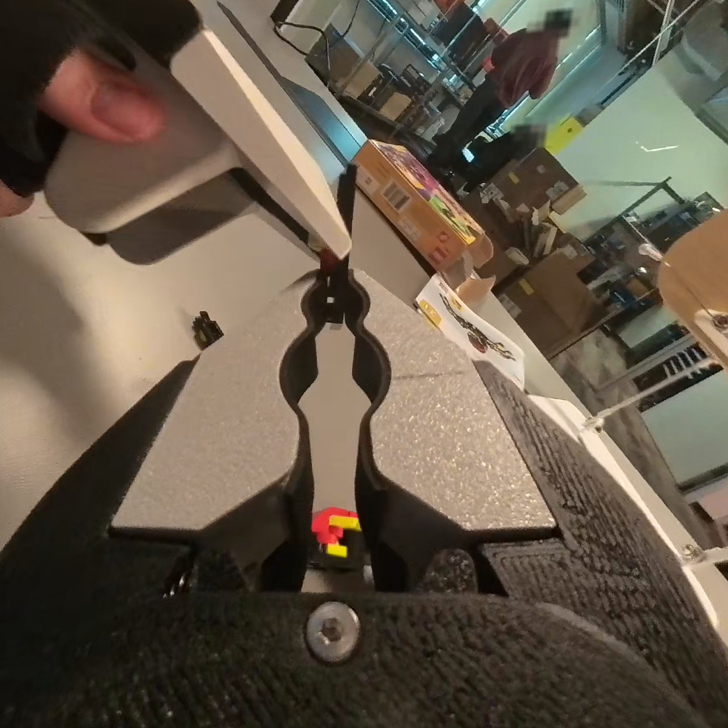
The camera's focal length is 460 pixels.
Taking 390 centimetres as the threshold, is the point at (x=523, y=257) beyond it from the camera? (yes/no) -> no
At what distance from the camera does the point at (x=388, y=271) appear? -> approx. 41.4 centimetres
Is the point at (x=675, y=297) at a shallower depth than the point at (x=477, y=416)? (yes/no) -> no
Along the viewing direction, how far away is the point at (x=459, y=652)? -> approx. 5.3 centimetres
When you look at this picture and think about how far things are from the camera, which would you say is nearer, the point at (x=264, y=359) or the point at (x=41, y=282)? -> the point at (x=264, y=359)
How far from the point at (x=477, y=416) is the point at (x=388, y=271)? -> approx. 34.3 centimetres
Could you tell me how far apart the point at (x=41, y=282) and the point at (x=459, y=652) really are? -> approx. 18.5 centimetres
